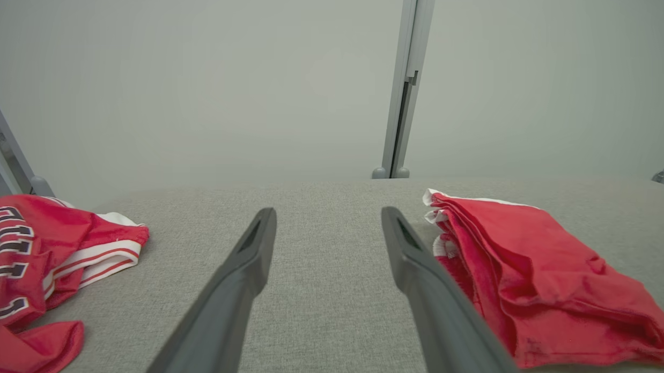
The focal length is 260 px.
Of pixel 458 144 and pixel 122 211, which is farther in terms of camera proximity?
pixel 458 144

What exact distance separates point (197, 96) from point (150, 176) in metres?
0.276

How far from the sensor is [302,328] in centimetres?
20.1

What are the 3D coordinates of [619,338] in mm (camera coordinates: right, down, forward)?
(192, 101, 157)

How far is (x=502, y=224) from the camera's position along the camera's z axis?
23.0 cm

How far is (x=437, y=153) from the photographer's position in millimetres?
773

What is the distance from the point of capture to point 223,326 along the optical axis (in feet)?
0.198

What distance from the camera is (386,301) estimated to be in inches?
8.71

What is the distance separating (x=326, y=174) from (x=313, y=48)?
323mm

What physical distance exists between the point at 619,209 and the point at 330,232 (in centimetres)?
43.9

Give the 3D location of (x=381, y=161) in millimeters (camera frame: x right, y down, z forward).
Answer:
(148, -73, 777)

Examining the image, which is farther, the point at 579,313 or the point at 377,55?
the point at 377,55

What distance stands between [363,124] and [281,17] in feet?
1.018

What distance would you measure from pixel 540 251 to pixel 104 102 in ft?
2.854

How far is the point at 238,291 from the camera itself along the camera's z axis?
7.0cm

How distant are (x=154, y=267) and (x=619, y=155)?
4.184ft

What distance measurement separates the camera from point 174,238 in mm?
297

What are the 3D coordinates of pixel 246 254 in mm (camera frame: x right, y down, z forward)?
(-26, 21, 79)

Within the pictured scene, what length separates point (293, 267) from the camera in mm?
254

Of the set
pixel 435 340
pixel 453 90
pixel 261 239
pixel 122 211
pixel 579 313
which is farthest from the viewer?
pixel 453 90

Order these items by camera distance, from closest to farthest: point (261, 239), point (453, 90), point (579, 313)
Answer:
point (261, 239), point (579, 313), point (453, 90)

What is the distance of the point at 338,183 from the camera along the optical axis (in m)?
0.433

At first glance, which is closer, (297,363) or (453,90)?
(297,363)
